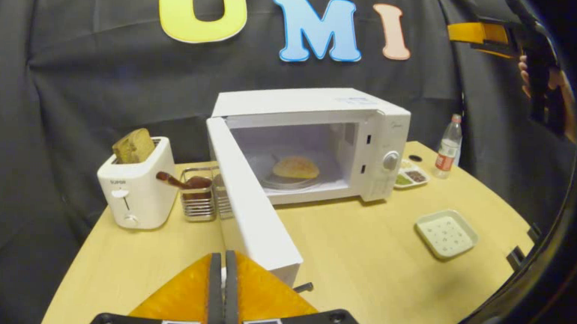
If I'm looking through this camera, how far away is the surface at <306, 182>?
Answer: Roughly 629 millimetres from the viewpoint.
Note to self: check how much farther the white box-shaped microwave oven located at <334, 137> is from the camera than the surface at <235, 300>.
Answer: Around 581 millimetres, I think.
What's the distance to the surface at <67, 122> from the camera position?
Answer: I'd estimate 516 millimetres.
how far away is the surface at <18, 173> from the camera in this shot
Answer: The surface at <18, 173> sits about 349 millimetres away.
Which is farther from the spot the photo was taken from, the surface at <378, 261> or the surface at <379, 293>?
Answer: It's the surface at <378, 261>.
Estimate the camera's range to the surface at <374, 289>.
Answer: Looks like 355 millimetres.
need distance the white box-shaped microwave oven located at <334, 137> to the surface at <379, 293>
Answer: Approximately 469 millimetres.
